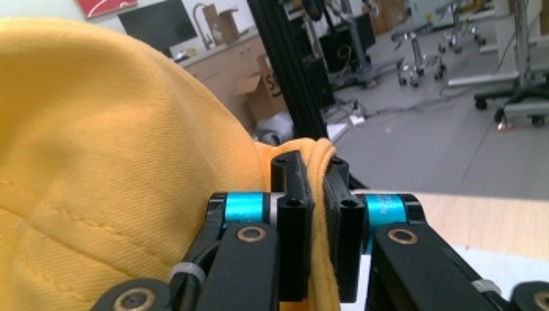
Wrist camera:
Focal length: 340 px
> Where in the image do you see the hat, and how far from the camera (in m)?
column 83, row 174, 0.09 m
